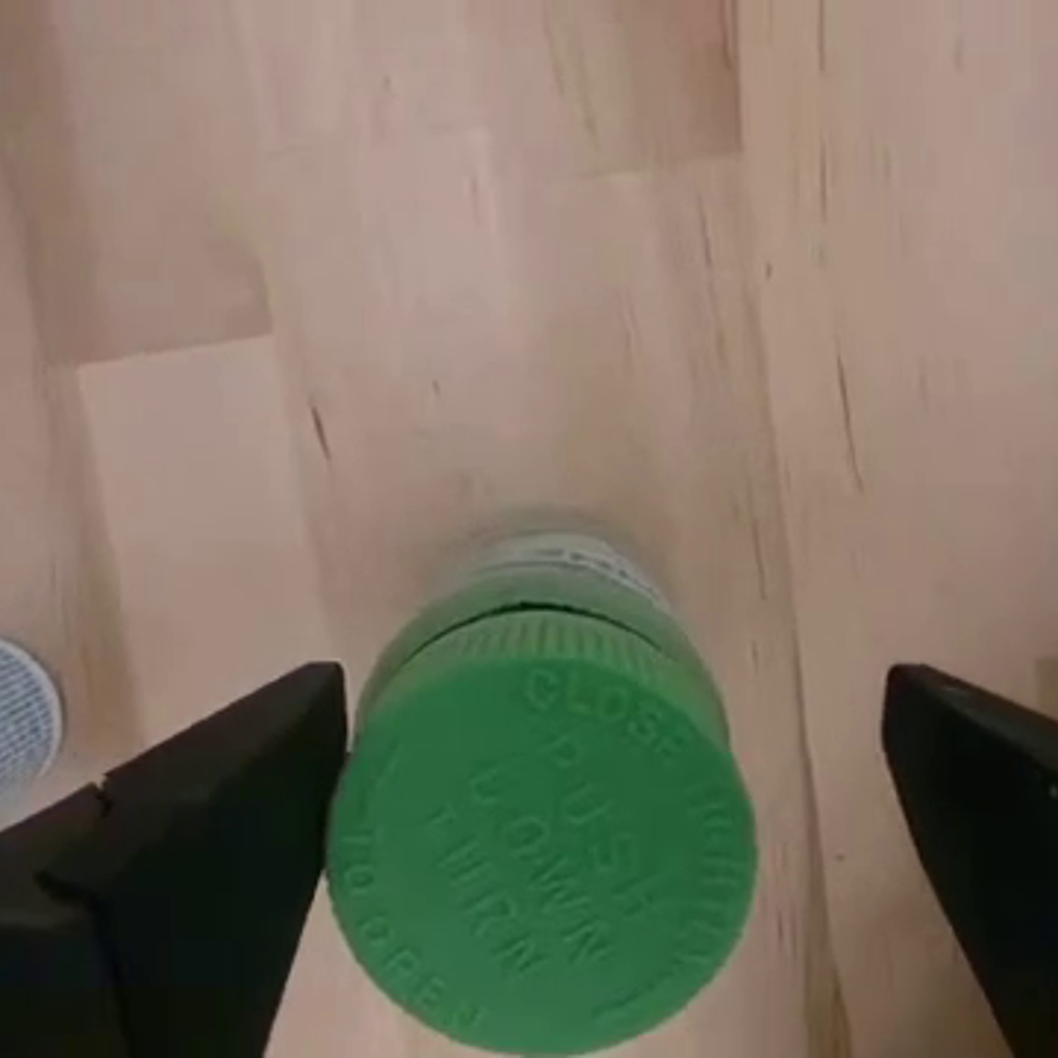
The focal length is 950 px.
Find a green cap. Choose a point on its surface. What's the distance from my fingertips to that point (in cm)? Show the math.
Where the fingertips would meet: pixel (630, 697), depth: about 10.9 cm
Green cap: pixel (539, 836), depth: about 9.1 cm
Ahead = object depth - fingertip depth = 9.1 - 10.9 = -1.8 cm
Right of the fingertips: about -1.0 cm
Down from the fingertips: about 1.0 cm
Distance = sqrt(ahead^2 + right^2 + down^2) = sqrt((-1.8)^2 + (-1.0)^2 + 1.0^2) = 2.3 cm
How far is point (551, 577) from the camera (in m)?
0.124
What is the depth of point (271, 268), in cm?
18.0
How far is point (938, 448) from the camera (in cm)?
18.1
